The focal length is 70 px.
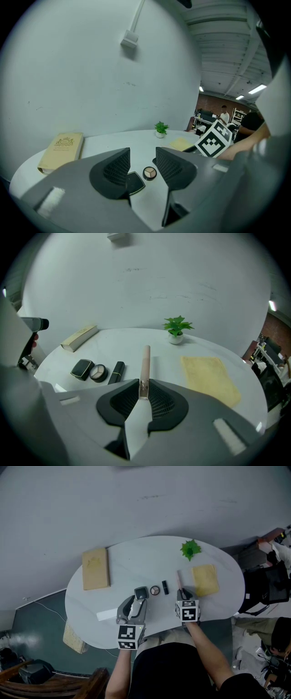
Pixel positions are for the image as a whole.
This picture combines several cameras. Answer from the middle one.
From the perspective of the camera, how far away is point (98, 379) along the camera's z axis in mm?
142

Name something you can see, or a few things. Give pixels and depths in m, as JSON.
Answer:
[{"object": "slim pink stick", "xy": [145, 365], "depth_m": 0.135}, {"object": "lipstick", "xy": [116, 371], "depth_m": 0.153}]

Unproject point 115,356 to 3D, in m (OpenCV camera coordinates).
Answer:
(-0.104, 0.032, 0.224)

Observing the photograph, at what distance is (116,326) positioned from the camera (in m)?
0.412

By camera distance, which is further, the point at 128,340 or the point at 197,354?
the point at 128,340

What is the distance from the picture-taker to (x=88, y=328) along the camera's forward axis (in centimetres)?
35.4

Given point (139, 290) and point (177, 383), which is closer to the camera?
point (177, 383)

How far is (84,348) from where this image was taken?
0.896 ft

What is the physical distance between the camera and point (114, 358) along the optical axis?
216mm

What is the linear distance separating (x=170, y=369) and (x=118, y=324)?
38.7 centimetres

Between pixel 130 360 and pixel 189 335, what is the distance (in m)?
0.307

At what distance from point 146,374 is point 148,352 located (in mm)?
50

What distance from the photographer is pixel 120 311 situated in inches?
14.02

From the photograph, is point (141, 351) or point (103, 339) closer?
point (141, 351)

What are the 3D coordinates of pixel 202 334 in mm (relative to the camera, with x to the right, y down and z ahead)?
(410, -94, 404)

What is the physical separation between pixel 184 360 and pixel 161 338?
14.3 centimetres

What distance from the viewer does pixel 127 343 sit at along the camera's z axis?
0.283 metres

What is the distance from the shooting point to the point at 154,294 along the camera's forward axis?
0.974 ft
